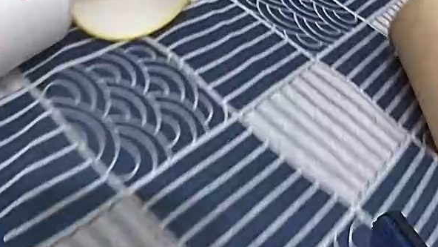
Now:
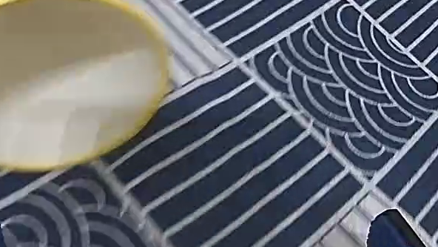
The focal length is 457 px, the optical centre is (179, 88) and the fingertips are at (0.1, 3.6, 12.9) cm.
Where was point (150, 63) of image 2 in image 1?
out of view
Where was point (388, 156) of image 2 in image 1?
[325, 46]
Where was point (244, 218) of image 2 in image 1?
[241, 68]
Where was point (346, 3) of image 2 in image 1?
out of view
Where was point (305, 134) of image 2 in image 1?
[271, 32]
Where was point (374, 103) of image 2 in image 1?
[312, 21]
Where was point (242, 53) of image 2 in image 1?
out of view
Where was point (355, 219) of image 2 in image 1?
[309, 74]
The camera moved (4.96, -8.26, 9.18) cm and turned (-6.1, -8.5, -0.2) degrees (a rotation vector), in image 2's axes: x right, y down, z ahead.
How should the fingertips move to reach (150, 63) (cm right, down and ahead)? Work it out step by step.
Match in image 1: out of view, so can't triangulate
Depth: about 14.2 cm
Right of the camera = (x - centre x) * depth / focal length = (150 - 179) * 14.2 / 457 = -0.9 cm
Down from the camera = (y - centre y) * depth / focal length = (63 - 88) * 14.2 / 457 = -0.8 cm
Offset = (right, down, depth) - fingertips = (-0.9, -0.8, 14.2) - (0.1, 3.6, 12.9) = (-1.0, -4.4, 1.3) cm
Is that point where the fingertips would close? no
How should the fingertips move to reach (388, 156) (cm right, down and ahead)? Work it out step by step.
Match in image 1: (325, 46)
Lens distortion: large, but it has little effect on this depth
Without the rotation = (325, 46) rotated by (6.1, 8.5, 0.2) degrees = (408, -7)
Shift in y = -7 - 156 = -163 px
Pixels from centre = -7 - 88 = -95 px
Depth = (focal length * move down - pixels from centre * move ahead) / shift = (457 * (-8.26) - (-95) * 9.18) / (-163) = (-3774.82 - (-872.1)) / (-163) = -2902.72 / (-163) = 17.8 cm
Right of the camera: about 8.9 cm
Down from the camera: about 2.9 cm
Offset = (right, down, depth) - fingertips = (8.9, 2.9, 17.8) - (0.1, 3.6, 12.9) = (8.8, -0.7, 4.9) cm
Is that point where the fingertips would close? no
